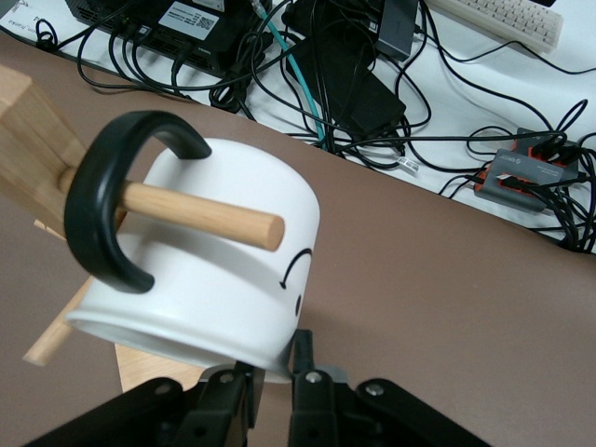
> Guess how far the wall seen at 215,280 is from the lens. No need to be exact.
~5 in.
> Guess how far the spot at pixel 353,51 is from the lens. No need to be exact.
~21 in.
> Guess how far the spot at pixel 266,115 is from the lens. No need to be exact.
~21 in.
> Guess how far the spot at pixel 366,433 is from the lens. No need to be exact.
~4 in.
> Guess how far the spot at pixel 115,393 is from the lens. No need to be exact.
~14 in.
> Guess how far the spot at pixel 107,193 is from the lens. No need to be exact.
~4 in.
